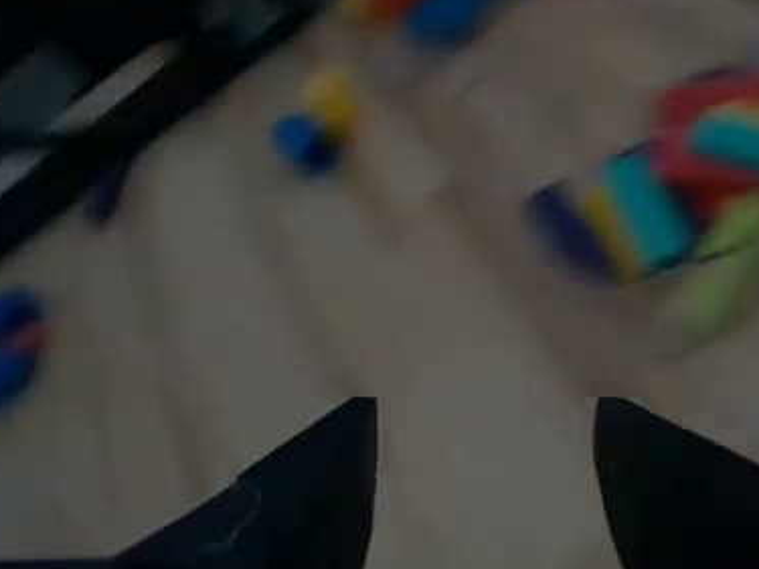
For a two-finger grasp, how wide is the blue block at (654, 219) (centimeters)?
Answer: approximately 3.2cm
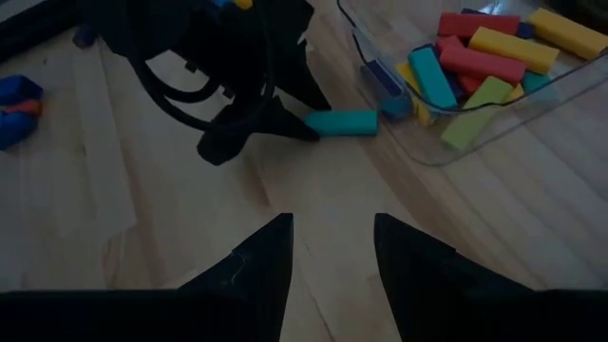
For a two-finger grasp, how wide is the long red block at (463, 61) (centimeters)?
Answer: approximately 2.4cm
